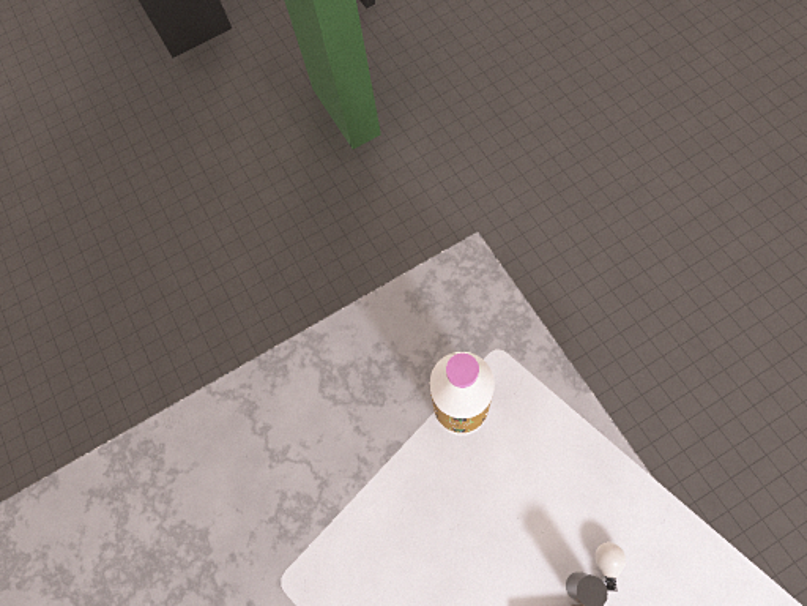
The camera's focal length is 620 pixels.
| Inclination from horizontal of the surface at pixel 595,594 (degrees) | 0 deg |
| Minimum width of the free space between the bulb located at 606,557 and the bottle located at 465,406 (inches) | 7.0 inches |
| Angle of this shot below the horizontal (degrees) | 69 deg |
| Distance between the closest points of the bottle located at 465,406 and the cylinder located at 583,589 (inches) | 7.1 inches |
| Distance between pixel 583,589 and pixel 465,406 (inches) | 8.4 inches |
